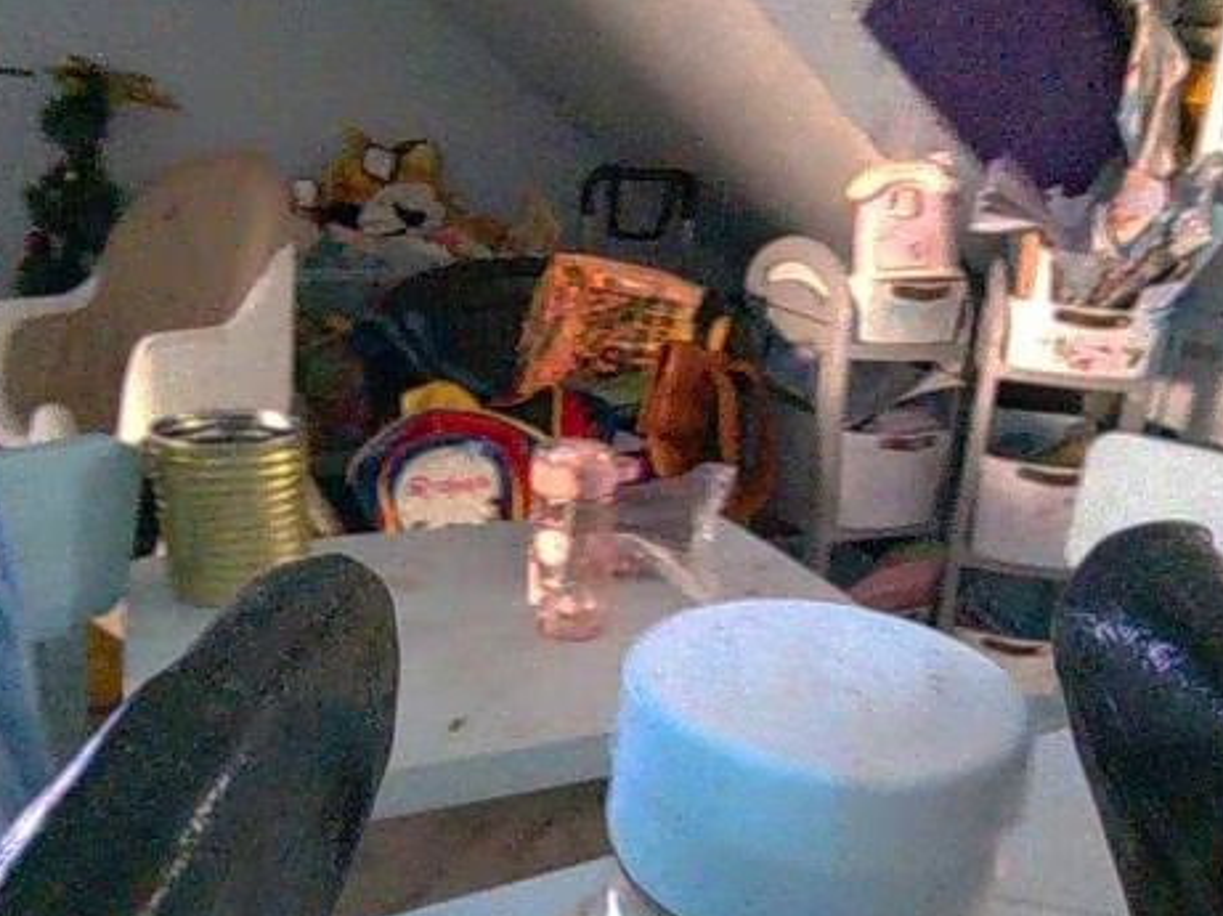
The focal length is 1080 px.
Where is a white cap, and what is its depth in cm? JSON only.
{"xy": [815, 789], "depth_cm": 7.6}
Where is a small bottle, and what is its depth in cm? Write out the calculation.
Location: (574, 476)
Opposite edges: (569, 638), (575, 439)
Size in pixels = sqrt((575 - 569)^2 + (638 - 439)^2) = 199 px
True size: about 18.8 cm
Distance = focal length * true size / size in pixels = 1080 * 18.8 / 199 = 102.0 cm
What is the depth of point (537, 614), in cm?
102.3
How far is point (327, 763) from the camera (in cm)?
8.3
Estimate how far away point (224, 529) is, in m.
1.02
